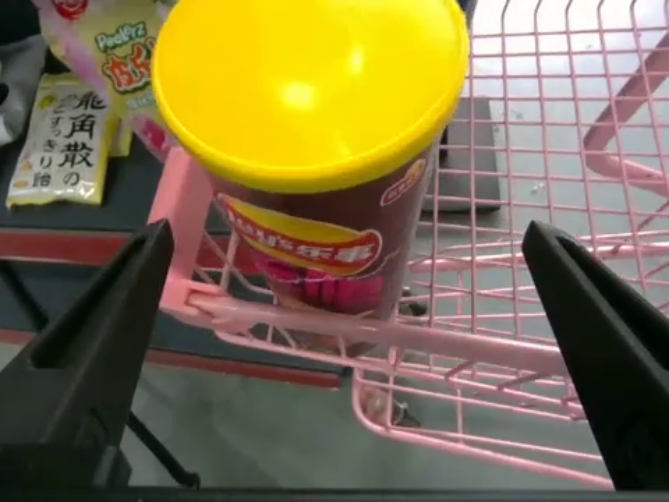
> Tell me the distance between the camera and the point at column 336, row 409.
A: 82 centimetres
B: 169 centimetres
A
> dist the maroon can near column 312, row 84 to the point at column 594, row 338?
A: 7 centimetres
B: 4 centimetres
A
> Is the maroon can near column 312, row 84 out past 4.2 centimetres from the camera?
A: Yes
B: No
A
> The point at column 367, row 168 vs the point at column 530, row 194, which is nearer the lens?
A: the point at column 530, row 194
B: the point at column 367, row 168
B
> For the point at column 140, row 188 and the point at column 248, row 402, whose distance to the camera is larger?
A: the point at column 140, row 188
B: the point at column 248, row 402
B
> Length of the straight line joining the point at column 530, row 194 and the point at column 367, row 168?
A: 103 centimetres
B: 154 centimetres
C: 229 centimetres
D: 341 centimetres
A
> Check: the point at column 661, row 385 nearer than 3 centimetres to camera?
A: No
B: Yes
A
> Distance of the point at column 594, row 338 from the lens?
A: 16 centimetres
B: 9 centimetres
B
